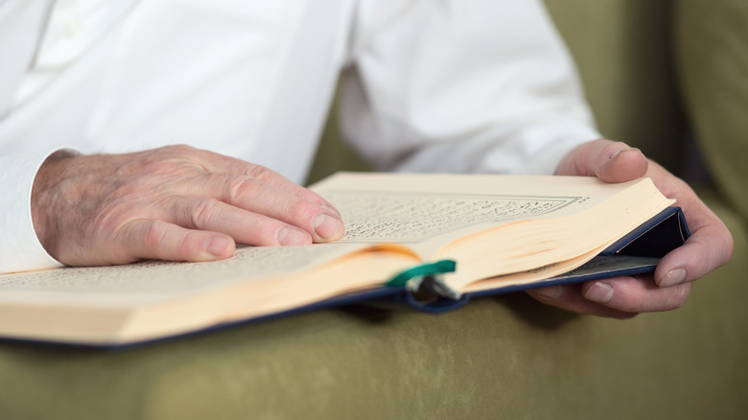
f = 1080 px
Which is the more distant of the surface at column 577, row 333 and the green ribbon bookmark?
Answer:
The surface at column 577, row 333.
Report the depth value at the surface at column 107, row 259. Answer in mm.
Answer:
659 mm.
Find out if the surface at column 513, row 329 is farther than 1600 mm from the camera
Return a boolean.
Answer:
False
Length of the straight line joining the green ribbon bookmark @ column 422, row 272 and the surface at column 513, row 329 (mm)?
Answer:
157 mm.
What's the camera's distance to the surface at column 210, row 220 (mm)?
Answer:
638 mm.
how far is the surface at column 107, row 259 from the surface at column 210, row 220 in real life
Answer in mm.
Answer:
74 mm.
